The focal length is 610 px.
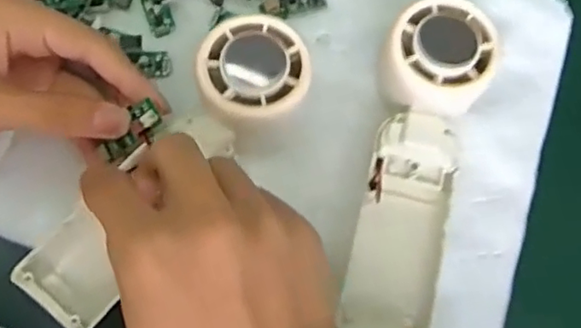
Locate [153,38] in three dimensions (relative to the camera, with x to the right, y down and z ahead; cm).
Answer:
(-7.8, -7.3, 34.8)

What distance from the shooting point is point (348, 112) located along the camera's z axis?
336 mm

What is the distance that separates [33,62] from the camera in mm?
302

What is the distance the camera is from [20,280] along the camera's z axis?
0.885 feet

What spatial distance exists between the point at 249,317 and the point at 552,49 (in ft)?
0.810

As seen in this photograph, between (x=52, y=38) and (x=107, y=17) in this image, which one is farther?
(x=107, y=17)

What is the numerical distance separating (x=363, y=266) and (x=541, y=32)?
179mm

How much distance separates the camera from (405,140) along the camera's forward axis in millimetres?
297

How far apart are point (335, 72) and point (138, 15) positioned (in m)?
0.121

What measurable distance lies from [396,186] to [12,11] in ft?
0.665

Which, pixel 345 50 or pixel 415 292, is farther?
pixel 345 50

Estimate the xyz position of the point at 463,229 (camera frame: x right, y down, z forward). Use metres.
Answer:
(0.092, 0.034, 0.320)

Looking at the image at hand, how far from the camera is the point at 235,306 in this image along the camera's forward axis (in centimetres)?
20.7

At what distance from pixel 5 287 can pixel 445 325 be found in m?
0.271

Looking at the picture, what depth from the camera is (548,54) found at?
345 millimetres

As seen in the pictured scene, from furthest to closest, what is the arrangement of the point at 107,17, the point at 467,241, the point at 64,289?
the point at 107,17
the point at 467,241
the point at 64,289

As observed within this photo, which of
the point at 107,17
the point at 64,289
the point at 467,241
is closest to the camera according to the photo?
the point at 64,289

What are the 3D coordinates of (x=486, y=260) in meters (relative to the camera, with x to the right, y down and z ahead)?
(0.101, 0.049, 0.311)

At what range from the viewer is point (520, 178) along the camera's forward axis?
0.321 meters

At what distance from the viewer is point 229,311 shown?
207 mm

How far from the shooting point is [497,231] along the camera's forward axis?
0.316 metres

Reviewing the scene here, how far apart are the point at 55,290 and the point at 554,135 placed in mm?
579

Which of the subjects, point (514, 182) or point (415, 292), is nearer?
point (415, 292)
